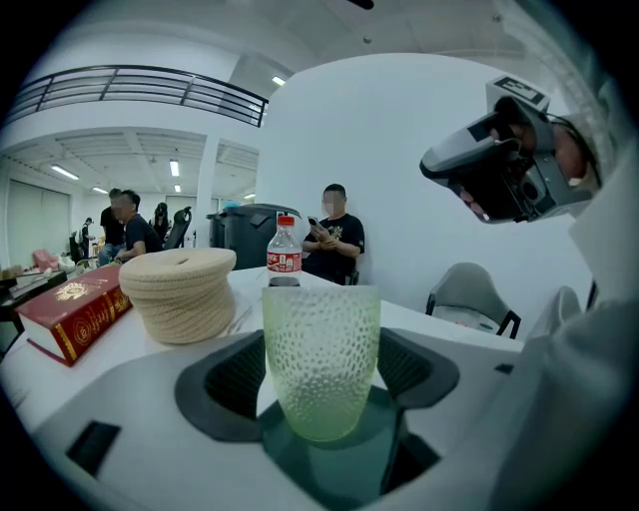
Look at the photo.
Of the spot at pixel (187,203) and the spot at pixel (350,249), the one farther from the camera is the spot at pixel (187,203).
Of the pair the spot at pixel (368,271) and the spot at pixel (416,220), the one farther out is the spot at pixel (368,271).
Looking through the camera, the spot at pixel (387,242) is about 107.5 centimetres away.
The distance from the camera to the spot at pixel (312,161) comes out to 150.7 centimetres.
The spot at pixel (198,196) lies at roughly 183.8 centimetres from the camera.
